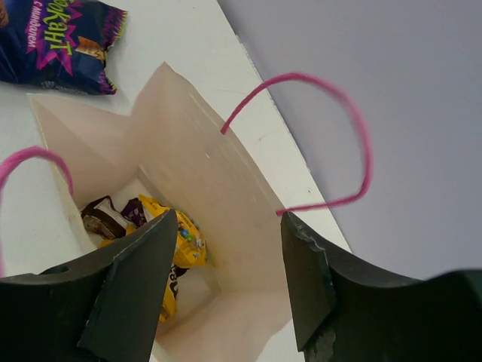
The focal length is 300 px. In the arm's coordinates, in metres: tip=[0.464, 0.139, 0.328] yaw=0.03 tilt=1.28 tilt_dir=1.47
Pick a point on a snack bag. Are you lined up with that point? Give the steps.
Snack bag: at (56, 41)
Where the gripper would land if it went straight down: (151, 268)
Gap right in the image ≈ -0.163 m
Gap up in the image ≈ 0.274 m
Image right, in the arm's axes = (cos(yaw), sin(yaw)) = (cos(0.03), sin(0.03)) = (1.000, 0.030)
Image up, in the arm's axes = (-sin(yaw), cos(yaw)) = (-0.030, 1.000)
Move = gap right × image right + gap up × image up = -0.163 × (1.000, 0.030) + 0.274 × (-0.030, 1.000) = (-0.171, 0.269) m
Target = tip + move = (0.464, 0.139) + (-0.171, 0.269) = (0.293, 0.408) m
Length of the move = √((-0.171)² + 0.269²) = 0.319 m
Lined up (within 0.02 m)? 0.319 ≥ 0.02, so no
